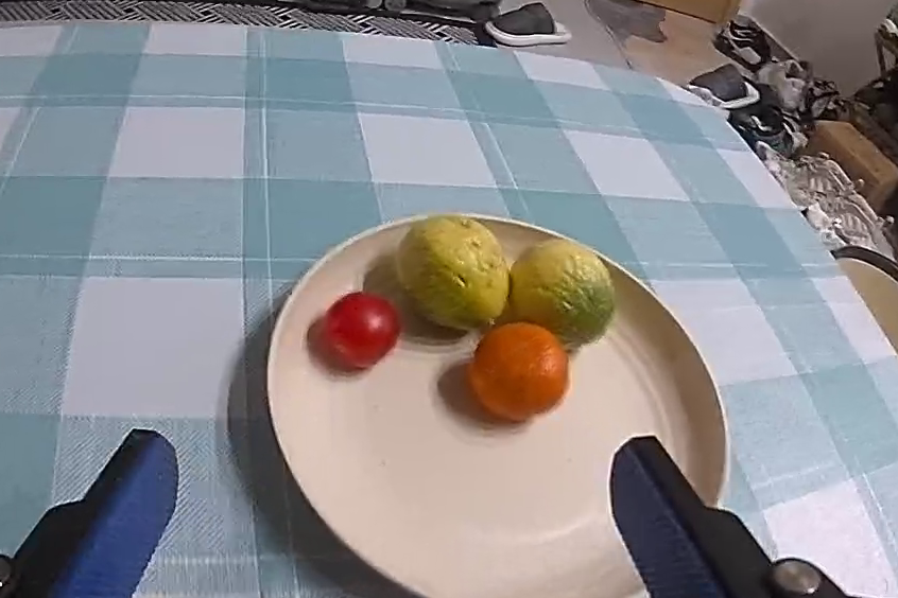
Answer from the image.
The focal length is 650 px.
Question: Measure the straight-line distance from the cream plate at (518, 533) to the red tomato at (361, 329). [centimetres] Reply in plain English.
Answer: The actual distance between the cream plate at (518, 533) and the red tomato at (361, 329) is close to 11 centimetres.

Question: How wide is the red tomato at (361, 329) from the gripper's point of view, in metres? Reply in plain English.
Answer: To fit around the red tomato at (361, 329), the fingers should spread 0.04 metres.

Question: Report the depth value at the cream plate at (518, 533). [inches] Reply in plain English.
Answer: The range from the camera to the cream plate at (518, 533) is 10 inches.

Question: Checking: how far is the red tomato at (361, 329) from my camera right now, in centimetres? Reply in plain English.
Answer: The estimated depth of the red tomato at (361, 329) from the camera is 29 centimetres.

